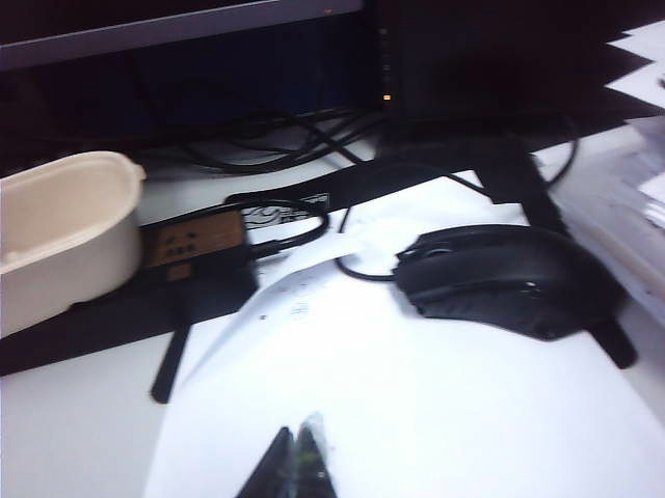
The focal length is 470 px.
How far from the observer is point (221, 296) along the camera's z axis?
28.8 centimetres

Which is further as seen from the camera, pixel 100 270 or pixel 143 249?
pixel 143 249

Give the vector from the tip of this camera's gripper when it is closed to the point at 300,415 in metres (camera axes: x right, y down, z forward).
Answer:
(-0.010, 0.045, 0.136)

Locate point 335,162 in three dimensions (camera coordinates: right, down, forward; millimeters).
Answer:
(-3, -79, 439)

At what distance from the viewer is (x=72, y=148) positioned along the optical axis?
1.322ft

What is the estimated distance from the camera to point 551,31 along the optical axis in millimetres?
346

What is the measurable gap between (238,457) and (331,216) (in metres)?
0.19

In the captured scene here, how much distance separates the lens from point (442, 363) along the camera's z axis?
244 millimetres

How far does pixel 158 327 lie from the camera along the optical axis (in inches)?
11.35

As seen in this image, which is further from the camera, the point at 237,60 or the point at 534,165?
the point at 237,60

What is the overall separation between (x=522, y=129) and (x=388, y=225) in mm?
156

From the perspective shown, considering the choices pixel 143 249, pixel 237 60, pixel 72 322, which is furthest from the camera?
pixel 237 60

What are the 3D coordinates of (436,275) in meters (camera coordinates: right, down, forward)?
(0.054, 0.015, 0.258)

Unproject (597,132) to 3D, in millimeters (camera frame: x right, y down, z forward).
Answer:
(204, -91, 374)

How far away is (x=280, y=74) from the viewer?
50.9 centimetres

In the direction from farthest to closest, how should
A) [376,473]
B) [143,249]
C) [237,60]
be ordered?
1. [237,60]
2. [143,249]
3. [376,473]

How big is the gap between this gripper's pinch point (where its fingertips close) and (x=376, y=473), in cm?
12.7

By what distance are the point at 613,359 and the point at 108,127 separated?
49.5 centimetres

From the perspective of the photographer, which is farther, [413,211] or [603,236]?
[413,211]

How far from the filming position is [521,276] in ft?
0.79

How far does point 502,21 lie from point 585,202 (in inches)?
5.71

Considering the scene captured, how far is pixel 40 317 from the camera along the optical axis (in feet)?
0.85

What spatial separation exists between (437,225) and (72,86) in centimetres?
38.6

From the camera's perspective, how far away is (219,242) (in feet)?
1.00

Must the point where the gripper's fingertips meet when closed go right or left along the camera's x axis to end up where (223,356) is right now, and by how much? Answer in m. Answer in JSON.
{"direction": "left", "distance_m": 0.056}

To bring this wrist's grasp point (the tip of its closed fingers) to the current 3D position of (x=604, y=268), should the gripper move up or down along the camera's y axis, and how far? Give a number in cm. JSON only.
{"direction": "up", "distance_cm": 2.6}

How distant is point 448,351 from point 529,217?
12.2 cm
